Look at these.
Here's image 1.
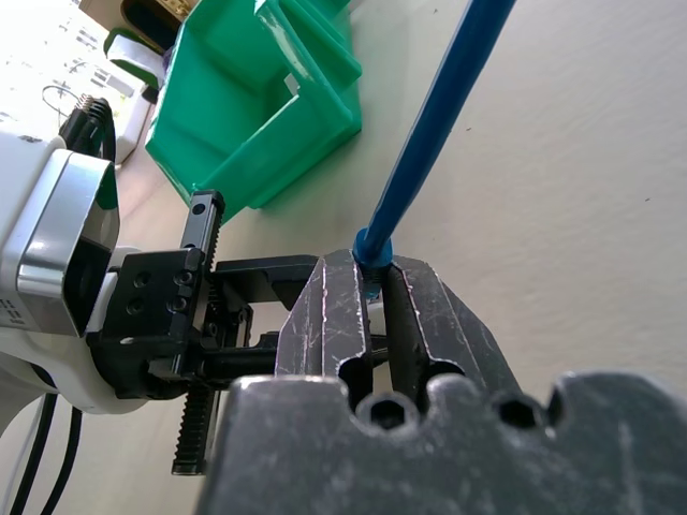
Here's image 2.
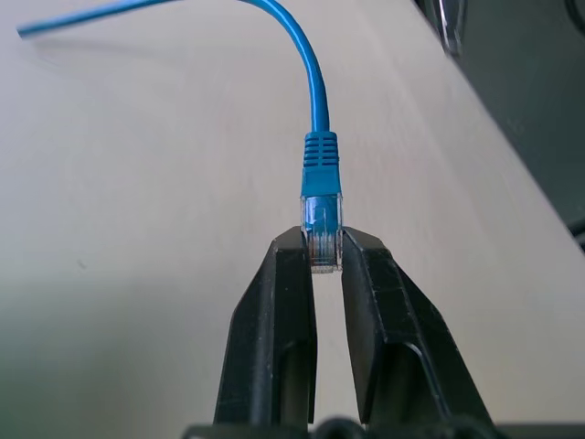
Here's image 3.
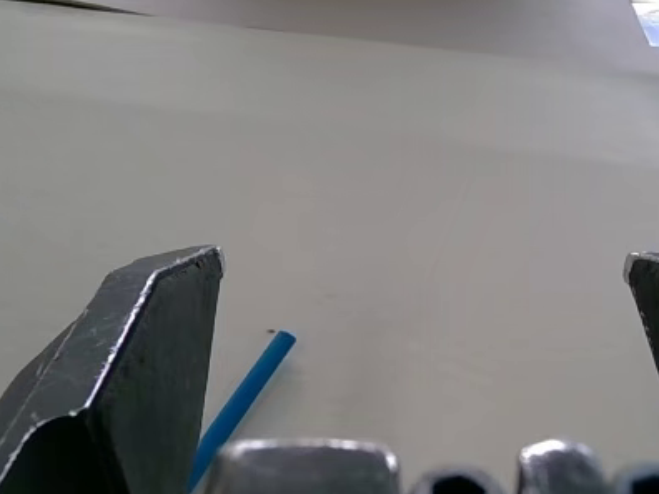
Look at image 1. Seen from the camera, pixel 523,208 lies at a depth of 14.9 cm.
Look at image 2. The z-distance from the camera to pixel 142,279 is 14.7 cm.
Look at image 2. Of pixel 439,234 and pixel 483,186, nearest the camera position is pixel 439,234.
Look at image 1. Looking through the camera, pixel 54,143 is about 10.3 cm away.
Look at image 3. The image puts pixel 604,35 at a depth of 31.9 cm.
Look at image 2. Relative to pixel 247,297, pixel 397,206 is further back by 12.4 cm.
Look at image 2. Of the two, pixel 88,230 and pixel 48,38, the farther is pixel 48,38.
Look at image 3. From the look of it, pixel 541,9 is 33.1 cm from the camera.
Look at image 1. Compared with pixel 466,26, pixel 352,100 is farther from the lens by 18.2 cm.
